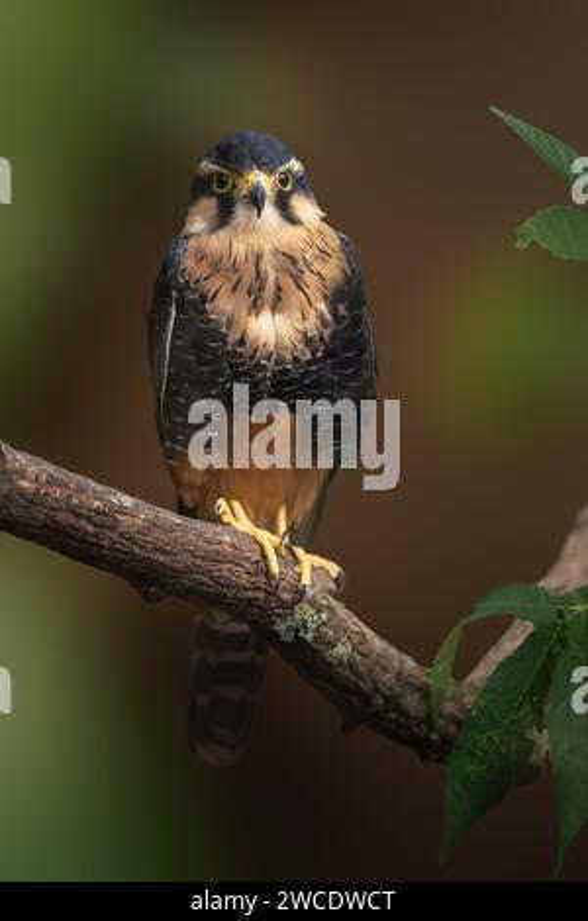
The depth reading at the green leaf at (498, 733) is 96.2 centimeters.
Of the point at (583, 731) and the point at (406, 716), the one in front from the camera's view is the point at (583, 731).
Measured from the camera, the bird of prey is 110.8 centimeters away.
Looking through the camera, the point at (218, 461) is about 116.1 centimeters away.
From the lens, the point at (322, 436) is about 115.1 centimeters away.
